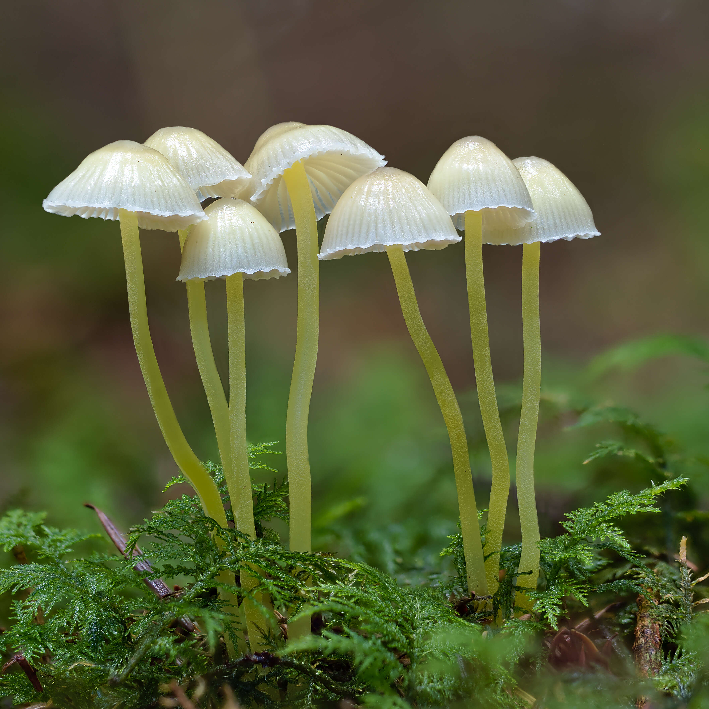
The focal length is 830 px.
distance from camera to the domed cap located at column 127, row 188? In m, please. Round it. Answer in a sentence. From the viewpoint of this photo, the domed cap located at column 127, row 188 is 0.07 m away.
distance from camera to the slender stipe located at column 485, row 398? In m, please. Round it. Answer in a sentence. From the viewpoint of this photo, the slender stipe located at column 485, row 398 is 0.08 m away.
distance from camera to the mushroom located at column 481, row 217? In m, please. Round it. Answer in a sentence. From the viewpoint of this photo, the mushroom located at column 481, row 217 is 0.08 m away.
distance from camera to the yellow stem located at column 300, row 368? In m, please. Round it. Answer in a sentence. From the viewpoint of this photo, the yellow stem located at column 300, row 368 is 0.08 m away.
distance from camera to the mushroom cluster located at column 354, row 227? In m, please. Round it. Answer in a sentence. From the viewpoint of this photo, the mushroom cluster located at column 354, row 227 is 0.07 m away.
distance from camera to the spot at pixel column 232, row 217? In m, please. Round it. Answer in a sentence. From the viewpoint of this photo, the spot at pixel column 232, row 217 is 0.07 m away.
